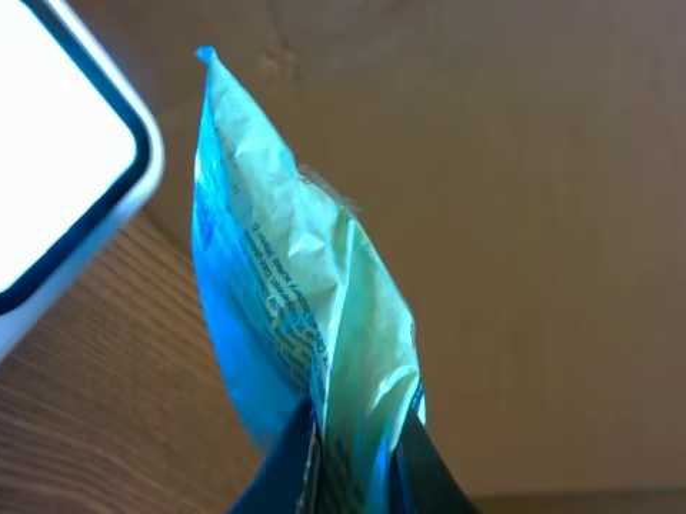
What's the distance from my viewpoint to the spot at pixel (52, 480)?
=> 19.8 centimetres
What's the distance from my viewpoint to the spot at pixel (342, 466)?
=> 8.3 centimetres
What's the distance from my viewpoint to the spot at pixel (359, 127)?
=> 24.7 centimetres
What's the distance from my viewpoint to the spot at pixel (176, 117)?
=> 25.0 centimetres
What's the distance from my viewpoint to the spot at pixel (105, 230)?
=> 16.6 centimetres
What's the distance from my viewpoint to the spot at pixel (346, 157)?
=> 26.1 centimetres
